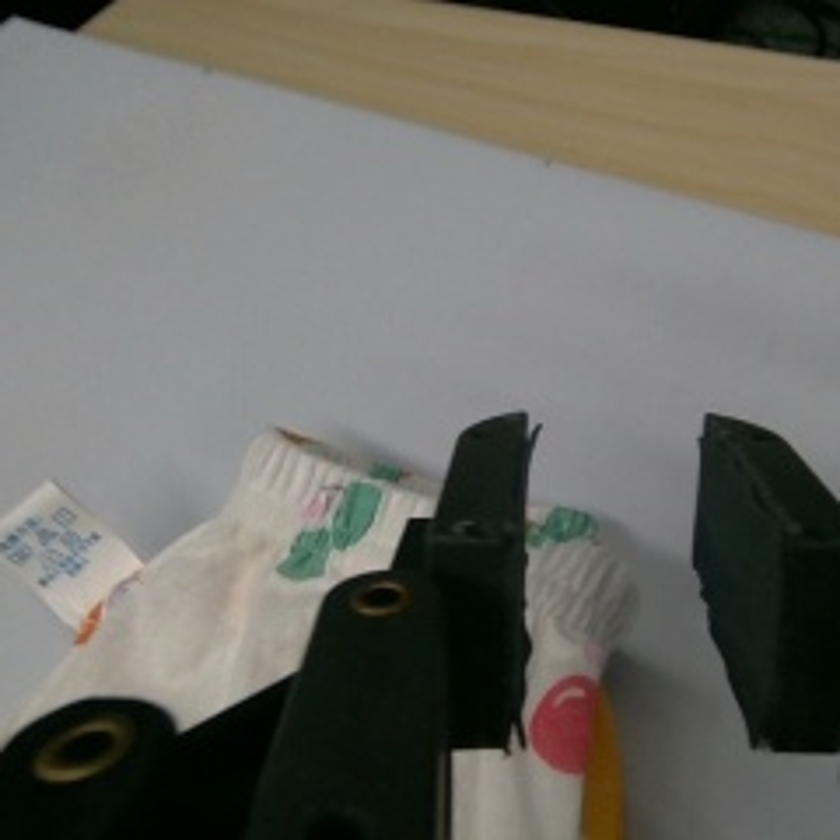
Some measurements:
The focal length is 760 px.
the white care label @ (50,540) aperture needed (inches): 1.1
depth at the white care label @ (50,540) (inches): 6.8
